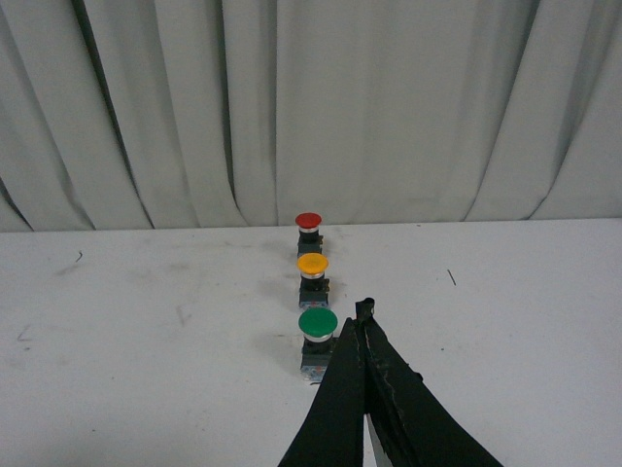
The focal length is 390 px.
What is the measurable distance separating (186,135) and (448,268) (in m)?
0.440

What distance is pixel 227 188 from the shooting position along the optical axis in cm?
64.0

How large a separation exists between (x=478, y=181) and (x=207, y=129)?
1.445 feet

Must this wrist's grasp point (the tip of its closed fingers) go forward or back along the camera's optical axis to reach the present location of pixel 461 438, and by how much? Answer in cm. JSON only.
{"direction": "back", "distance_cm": 3.8}

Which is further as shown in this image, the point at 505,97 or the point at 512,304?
the point at 505,97

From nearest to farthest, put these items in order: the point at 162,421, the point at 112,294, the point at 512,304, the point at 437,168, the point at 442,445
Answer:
the point at 442,445, the point at 162,421, the point at 512,304, the point at 112,294, the point at 437,168

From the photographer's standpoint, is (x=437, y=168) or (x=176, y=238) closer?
(x=437, y=168)

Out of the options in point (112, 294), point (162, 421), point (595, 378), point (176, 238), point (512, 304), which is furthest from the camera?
point (176, 238)

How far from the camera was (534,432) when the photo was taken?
13.94 inches

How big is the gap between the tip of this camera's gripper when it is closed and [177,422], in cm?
34.3

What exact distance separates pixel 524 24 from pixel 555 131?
0.165 m

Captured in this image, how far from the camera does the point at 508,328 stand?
18.40 inches

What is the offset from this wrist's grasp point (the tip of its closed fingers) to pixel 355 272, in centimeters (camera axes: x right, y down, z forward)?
(5.6, 2.8, 47.2)

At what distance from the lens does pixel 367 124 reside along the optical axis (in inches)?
22.96

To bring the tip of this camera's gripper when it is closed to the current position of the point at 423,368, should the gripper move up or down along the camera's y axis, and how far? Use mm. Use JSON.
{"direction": "down", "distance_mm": 118}

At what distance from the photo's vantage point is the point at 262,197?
657mm

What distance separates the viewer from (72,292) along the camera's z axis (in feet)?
1.816

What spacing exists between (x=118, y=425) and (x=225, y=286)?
0.738 ft

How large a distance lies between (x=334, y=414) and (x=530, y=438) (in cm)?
37.4

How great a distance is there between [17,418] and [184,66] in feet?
1.479

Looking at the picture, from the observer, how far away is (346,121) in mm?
579

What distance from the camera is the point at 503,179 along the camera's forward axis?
0.629 m

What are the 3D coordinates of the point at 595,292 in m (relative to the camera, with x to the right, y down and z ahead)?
(0.385, 0.073, 0.520)

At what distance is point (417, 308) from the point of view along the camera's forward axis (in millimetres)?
502

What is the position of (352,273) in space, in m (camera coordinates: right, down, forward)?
(0.060, 0.052, 0.571)

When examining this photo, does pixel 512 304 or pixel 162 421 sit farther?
pixel 512 304

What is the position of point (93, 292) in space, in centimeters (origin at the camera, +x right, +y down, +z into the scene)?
(-31.3, 7.8, 55.2)
